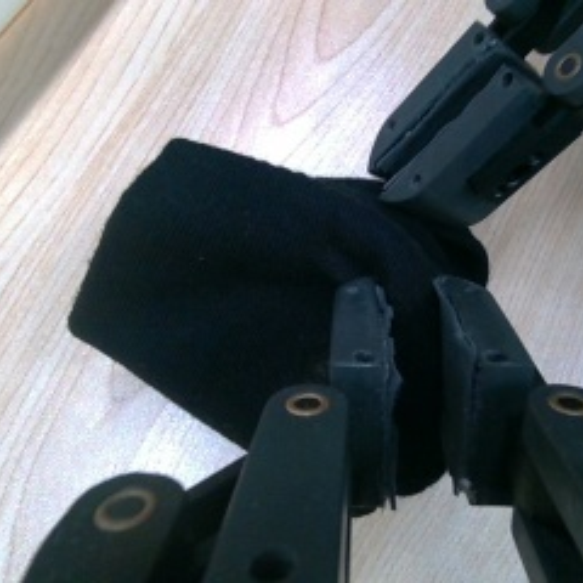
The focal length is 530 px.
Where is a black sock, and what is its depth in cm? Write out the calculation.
Position in the image: (241, 292)
Edge pixels: (240, 445), (321, 180)
Size in the image = √((321 - 240)² + (445 - 180)²) = 277 px
Real size ≈ 5.3 cm
Distance from the camera = focal length × real size / size in the image = 530 × 5.3 / 277 = 10.1 cm
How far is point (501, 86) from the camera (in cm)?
10.3
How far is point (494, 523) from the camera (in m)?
0.146
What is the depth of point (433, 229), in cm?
11.2
